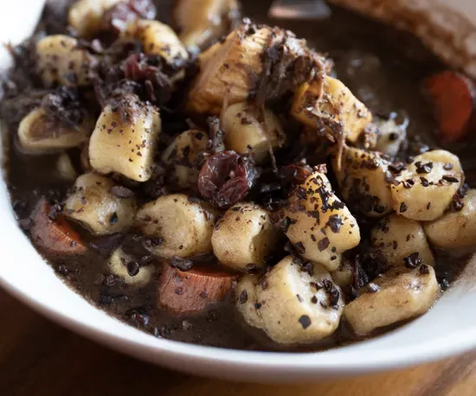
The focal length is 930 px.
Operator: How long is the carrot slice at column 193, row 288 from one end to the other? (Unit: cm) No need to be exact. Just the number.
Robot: 2
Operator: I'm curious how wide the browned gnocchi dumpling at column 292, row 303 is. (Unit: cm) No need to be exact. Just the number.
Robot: 2
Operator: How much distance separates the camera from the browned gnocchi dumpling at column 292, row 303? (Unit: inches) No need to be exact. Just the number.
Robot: 9
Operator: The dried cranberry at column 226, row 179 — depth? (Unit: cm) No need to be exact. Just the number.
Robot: 25
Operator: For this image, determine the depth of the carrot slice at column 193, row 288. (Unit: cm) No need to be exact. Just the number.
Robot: 25
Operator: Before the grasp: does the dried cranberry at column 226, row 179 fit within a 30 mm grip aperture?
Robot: Yep.
